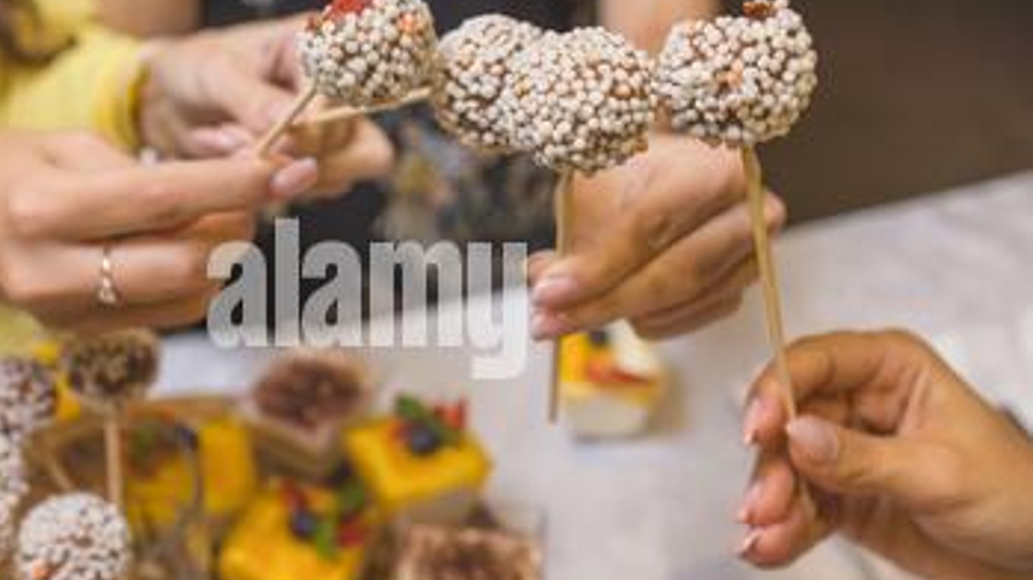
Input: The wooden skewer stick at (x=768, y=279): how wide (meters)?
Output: 0.004 meters
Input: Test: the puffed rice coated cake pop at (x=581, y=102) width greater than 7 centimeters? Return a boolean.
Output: false
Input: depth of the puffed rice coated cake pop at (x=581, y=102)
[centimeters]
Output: 48.0 centimeters
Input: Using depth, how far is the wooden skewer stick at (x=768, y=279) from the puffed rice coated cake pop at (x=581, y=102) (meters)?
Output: 0.076 meters
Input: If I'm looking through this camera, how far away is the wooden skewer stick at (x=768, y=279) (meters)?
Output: 0.513 meters
